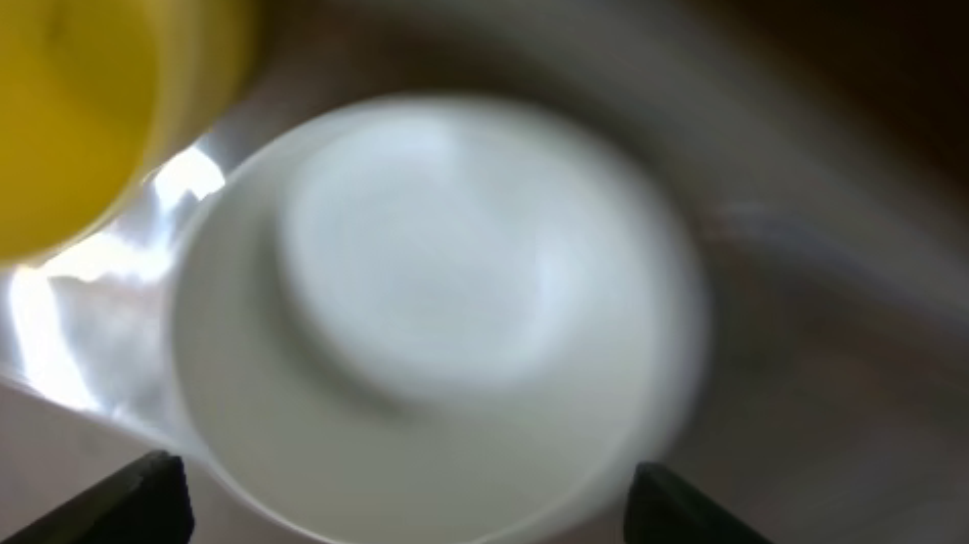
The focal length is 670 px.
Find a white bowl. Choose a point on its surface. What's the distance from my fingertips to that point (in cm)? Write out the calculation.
Where the fingertips would meet: pixel (397, 513), depth ≈ 9.5 cm
White bowl: pixel (436, 313), depth ≈ 20.3 cm
Forward = object depth − fingertip depth = 20.3 − 9.5 = 10.8 cm
Right of the fingertips ≈ 1.2 cm
Down from the fingertips ≈ -2.1 cm
Distance = √(forward² + right² + down²) = √(10.8² + 1.2² + (-2.1)²) = 11.1 cm
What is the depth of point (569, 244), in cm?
19.5
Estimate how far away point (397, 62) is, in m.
0.18
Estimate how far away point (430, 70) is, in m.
0.18
